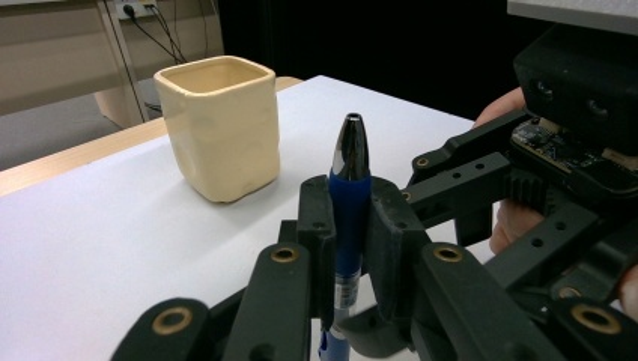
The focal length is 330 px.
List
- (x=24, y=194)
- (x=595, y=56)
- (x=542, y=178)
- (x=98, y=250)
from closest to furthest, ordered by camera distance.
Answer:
(x=595, y=56), (x=542, y=178), (x=98, y=250), (x=24, y=194)

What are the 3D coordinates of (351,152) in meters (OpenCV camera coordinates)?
(0.009, -0.008, 0.089)

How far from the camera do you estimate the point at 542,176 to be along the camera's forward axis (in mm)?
132

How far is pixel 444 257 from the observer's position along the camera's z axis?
0.07m

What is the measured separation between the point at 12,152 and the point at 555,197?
2234 millimetres

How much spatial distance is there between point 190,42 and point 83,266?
5.178 ft

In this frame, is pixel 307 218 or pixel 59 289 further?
pixel 59 289

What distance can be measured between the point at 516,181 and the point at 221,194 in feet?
0.77

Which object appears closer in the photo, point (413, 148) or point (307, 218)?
point (307, 218)

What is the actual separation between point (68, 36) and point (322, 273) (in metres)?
1.67

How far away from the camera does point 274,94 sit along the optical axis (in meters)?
0.28

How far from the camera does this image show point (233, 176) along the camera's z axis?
29.0cm

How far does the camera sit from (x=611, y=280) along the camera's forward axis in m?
0.09

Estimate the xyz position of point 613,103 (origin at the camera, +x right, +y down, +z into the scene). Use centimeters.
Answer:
(9.5, -2.5, 10.4)

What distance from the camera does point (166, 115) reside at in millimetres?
282

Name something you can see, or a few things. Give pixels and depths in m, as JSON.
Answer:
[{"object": "blue pen", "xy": [349, 151], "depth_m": 0.089}]

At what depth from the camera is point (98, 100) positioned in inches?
73.36

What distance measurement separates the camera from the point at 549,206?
12.8cm
